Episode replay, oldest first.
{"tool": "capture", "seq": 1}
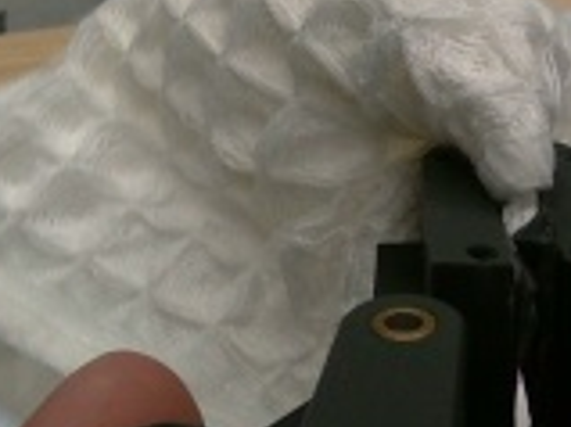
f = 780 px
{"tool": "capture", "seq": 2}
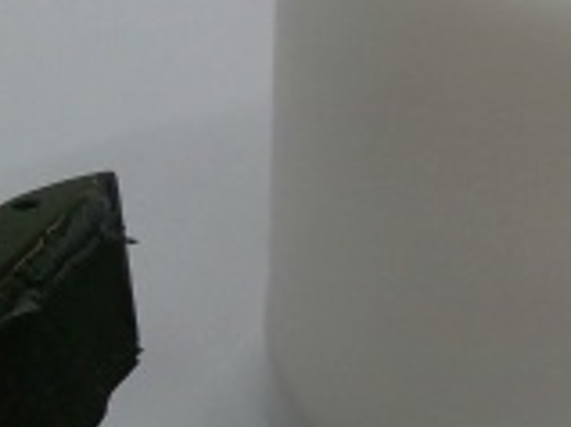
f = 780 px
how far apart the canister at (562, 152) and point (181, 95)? roughly 18.1 centimetres
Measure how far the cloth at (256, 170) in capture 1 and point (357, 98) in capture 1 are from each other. It comes to 2.4 centimetres.
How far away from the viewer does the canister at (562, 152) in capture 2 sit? Depth: 7.6 centimetres.
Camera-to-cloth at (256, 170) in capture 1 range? It's roughly 12.4 centimetres from the lens.
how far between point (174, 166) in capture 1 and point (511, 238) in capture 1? My estimate is 6.8 centimetres.
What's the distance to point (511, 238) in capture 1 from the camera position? It's about 8.6 centimetres away.
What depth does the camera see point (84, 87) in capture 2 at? About 24.6 centimetres from the camera.
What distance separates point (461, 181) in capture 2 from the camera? About 8.5 centimetres.
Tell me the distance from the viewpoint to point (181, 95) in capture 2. 24.5 centimetres, roughly.
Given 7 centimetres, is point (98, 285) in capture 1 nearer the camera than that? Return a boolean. False
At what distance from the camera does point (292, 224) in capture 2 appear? 11.9 centimetres.
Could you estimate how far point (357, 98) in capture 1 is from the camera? Roughly 10.7 centimetres from the viewpoint.
